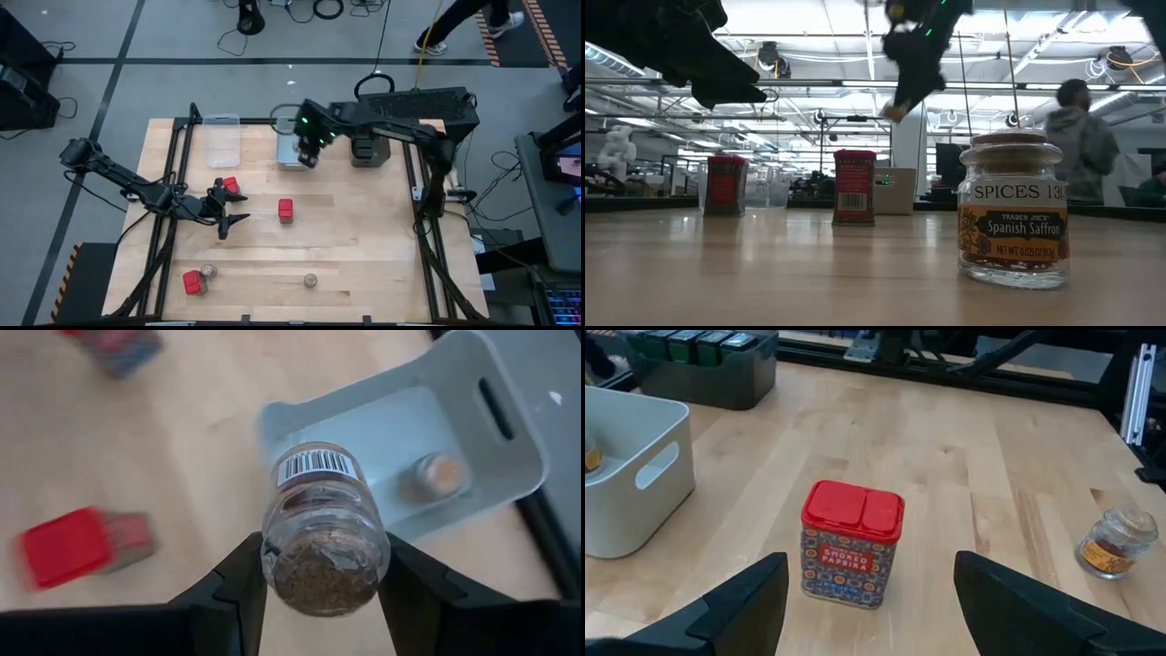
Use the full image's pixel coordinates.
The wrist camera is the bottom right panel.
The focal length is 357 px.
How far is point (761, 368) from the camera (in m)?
0.489
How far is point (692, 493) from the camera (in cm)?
35.7
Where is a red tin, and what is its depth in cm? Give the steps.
Position in the image: (852, 542)
Edge pixels: (802, 533), (893, 553)
Span in the image = sqrt((893 - 802)**2 + (553 - 533)**2) = 93 px
Physical span ~ 6.1 cm
Depth = focal length * physical span / span in the image = 357 * 6.1 / 93 = 23.4 cm
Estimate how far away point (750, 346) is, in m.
0.470
